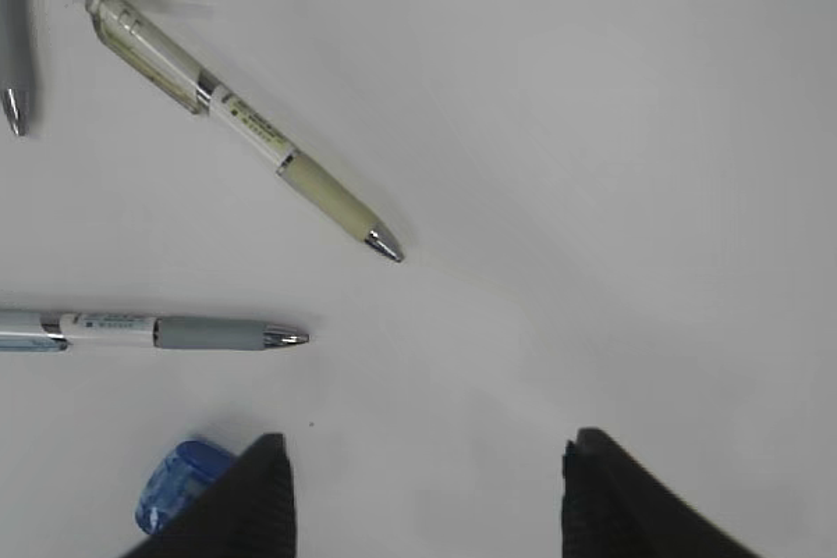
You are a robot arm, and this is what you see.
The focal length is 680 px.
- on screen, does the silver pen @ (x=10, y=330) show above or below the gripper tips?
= above
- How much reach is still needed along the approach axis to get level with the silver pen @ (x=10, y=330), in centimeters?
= 13
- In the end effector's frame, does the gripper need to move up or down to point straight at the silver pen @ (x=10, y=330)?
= down
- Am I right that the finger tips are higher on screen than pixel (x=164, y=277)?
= no
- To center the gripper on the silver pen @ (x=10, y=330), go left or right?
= left
